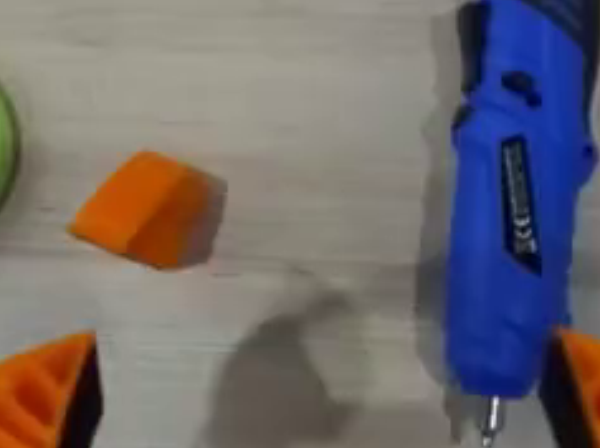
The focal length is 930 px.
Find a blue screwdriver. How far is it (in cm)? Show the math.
Pixel: (532, 21)
Opposite edges: (457, 159), (594, 166)
Size in pixels = √((594 − 457)² + (166 − 159)²) = 137 px
Actual size ≈ 5.2 cm
Depth = focal length × actual size ÷ size in pixels = 930 × 5.2 ÷ 137 = 35.3 cm
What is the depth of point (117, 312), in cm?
38.4
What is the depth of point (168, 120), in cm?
38.4
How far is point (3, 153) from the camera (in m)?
0.373
